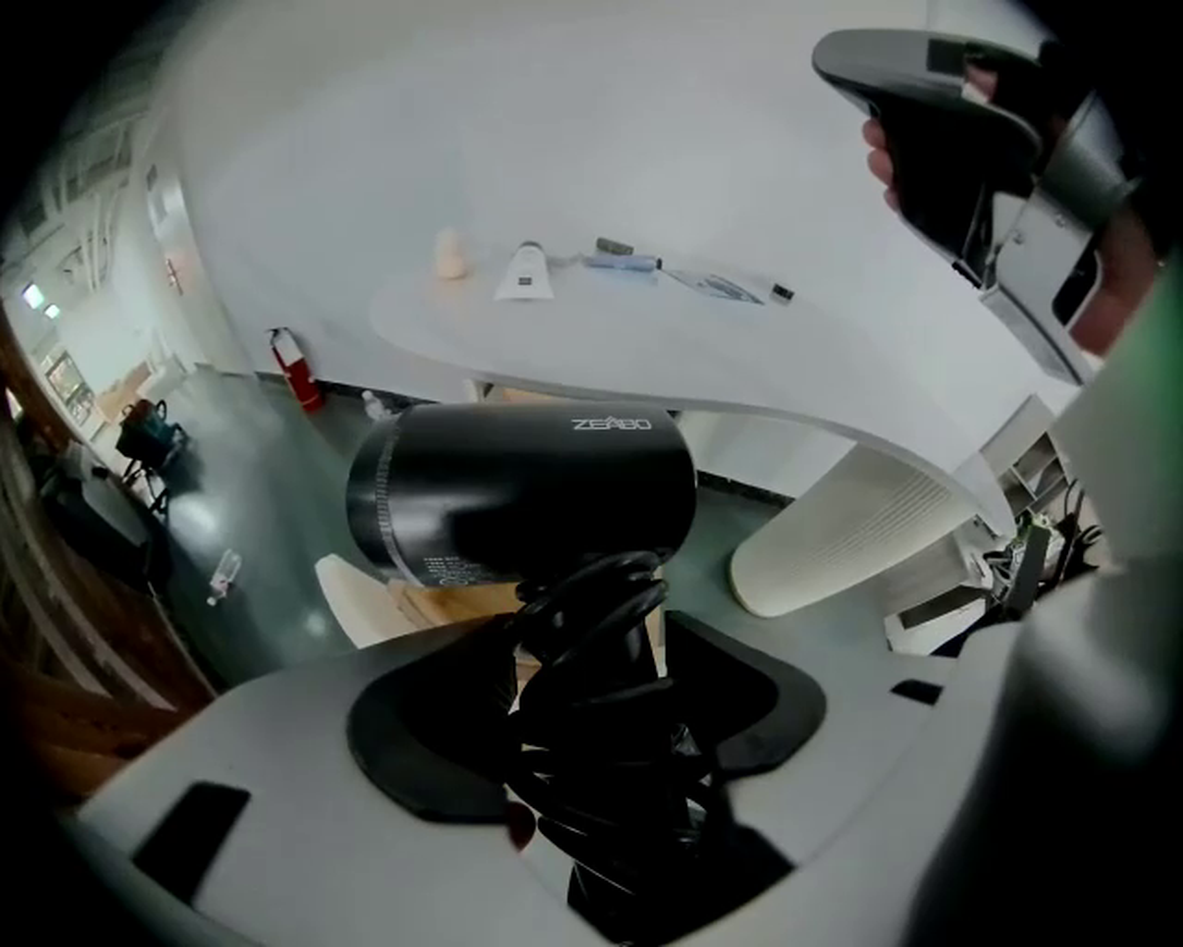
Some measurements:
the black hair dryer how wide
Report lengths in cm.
approximately 6.7 centimetres
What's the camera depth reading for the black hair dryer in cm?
approximately 9.5 centimetres
